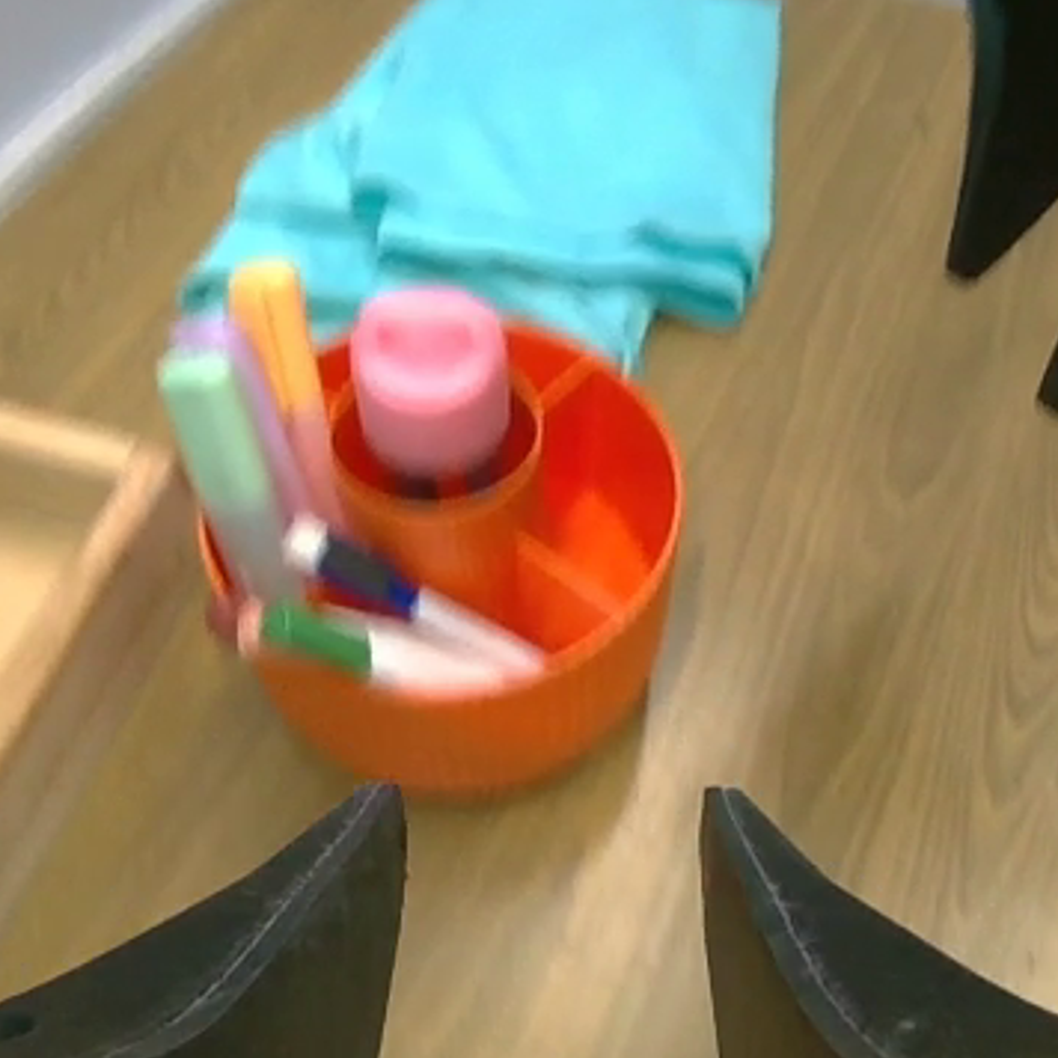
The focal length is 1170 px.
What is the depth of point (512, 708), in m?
0.34
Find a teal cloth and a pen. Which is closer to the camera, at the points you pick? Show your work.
Teal cloth: at (554, 147), depth: about 56.5 cm
Pen: at (316, 551), depth: about 32.9 cm
Compare the depths: 32.9 < 56.5
Answer: pen
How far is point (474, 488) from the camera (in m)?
0.34
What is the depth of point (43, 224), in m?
0.55
